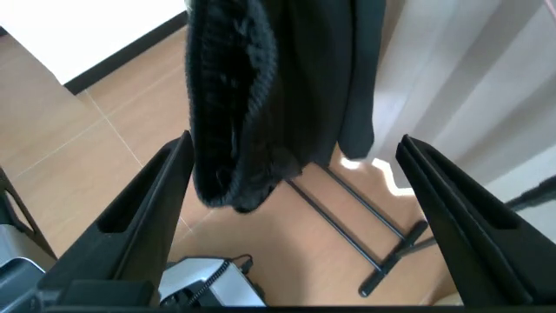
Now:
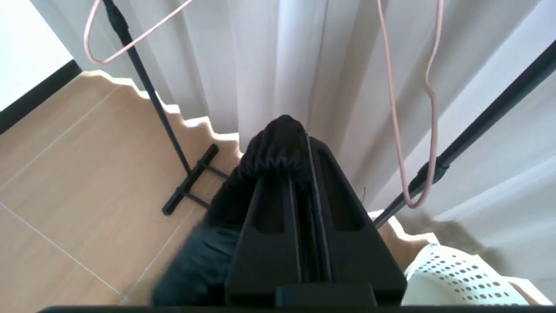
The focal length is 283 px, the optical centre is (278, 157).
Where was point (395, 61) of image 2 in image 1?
[539, 55]
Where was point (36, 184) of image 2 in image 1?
[139, 116]
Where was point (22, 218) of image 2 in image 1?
[124, 142]
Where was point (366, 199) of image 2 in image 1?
hidden
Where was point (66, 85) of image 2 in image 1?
[175, 34]
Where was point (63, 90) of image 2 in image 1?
[172, 38]
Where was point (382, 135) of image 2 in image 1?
[487, 139]
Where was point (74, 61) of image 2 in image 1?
[186, 12]
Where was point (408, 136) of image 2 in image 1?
[523, 146]
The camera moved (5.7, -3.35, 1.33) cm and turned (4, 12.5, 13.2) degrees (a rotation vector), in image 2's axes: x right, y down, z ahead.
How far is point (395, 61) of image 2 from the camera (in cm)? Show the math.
In image 1: (539, 55)
Lens distortion: small
Corrected for the turn = (539, 55) rotated by (-4, -12.5, -13.2) degrees = (417, 48)
Disparity in x = 417 − 395 = 22 px
Pixels from centre = 417 − 278 = 139 px
Depth = (focal length × move right − pixels from centre × move ahead) / disparity = (283 × 5.7 − 139 × 1.33) / 22 = (1613.1 − 184.87) / 22 = 1428.23 / 22 = 64.9 cm
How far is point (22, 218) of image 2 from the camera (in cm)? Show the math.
In image 1: (124, 142)
Lens distortion: too large to triangulate
Estimated depth ≈ 121.8 cm
